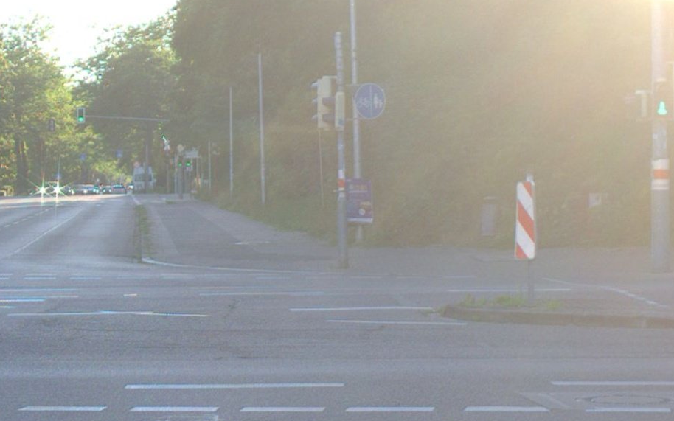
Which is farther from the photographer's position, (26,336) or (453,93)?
(453,93)

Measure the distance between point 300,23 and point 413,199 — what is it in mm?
8175

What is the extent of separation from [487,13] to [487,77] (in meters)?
1.64

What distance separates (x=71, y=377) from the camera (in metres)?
18.9

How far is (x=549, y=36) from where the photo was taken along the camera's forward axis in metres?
45.5

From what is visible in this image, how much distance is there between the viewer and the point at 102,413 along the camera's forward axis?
635 inches

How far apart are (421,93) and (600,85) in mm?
3702

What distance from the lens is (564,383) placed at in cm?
1812

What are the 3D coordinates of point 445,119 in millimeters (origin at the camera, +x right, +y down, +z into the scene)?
(2101, -1749, 49246)

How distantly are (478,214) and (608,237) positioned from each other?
3139 mm

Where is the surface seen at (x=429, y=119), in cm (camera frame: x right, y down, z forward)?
(179, -175, 4917)

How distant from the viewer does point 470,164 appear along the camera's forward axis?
159 ft

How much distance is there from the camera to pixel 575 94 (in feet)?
154

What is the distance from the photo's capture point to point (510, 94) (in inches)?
1873

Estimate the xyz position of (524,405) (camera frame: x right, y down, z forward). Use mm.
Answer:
(1211, 1256, 16429)

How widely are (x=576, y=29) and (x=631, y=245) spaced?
3.94 meters

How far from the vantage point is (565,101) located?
1839 inches

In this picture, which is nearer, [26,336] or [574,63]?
[26,336]

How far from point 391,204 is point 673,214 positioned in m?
6.85

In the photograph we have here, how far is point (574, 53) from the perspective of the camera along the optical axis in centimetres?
4682

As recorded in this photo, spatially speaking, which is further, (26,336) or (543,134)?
(543,134)
